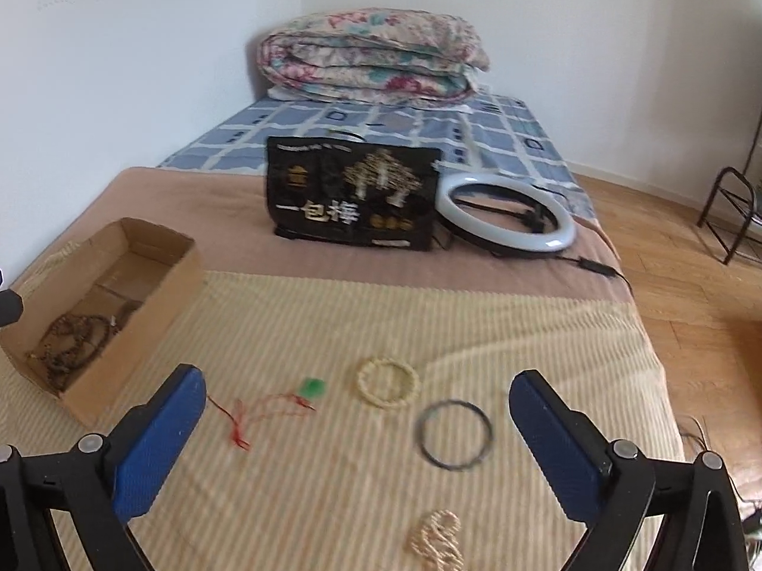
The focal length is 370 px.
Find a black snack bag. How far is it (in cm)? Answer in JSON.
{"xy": [346, 192], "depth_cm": 47.9}
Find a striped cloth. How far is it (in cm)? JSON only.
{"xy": [296, 528], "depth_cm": 23.2}
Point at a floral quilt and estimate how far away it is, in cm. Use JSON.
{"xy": [366, 55], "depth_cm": 103.4}
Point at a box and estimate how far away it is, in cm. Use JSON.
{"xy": [134, 262], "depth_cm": 46.2}
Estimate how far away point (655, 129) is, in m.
1.25
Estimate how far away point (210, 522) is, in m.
0.23
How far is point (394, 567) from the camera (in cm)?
20.7
